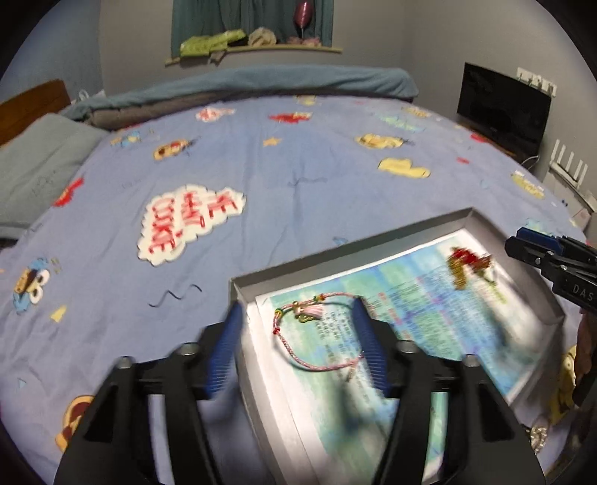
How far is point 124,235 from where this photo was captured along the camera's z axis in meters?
0.25

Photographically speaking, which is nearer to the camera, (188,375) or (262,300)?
(188,375)

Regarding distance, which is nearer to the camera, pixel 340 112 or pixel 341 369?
pixel 341 369

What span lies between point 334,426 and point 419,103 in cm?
237.9

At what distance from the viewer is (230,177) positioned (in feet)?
1.13

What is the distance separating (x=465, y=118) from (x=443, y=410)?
6.136ft

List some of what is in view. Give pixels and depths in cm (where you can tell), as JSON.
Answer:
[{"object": "cartoon-print bedspread", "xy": [299, 179], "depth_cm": 33.3}, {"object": "shallow grey tray", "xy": [239, 295]}, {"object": "pink braided cord bracelet", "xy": [310, 336]}]

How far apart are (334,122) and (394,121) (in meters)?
0.21

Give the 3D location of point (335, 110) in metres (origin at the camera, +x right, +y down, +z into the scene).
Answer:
(0.125, -0.456, 0.667)

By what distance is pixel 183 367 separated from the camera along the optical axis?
6.4 centimetres

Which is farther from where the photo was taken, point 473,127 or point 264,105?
point 473,127

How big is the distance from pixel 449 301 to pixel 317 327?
12.9 cm

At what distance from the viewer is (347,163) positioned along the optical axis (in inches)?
14.64

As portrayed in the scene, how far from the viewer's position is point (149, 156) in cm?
43.9

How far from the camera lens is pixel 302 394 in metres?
0.14

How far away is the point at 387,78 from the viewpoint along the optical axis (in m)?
0.87

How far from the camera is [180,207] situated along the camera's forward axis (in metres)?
0.29

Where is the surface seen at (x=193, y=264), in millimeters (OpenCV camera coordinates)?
(-108, 18, 218)
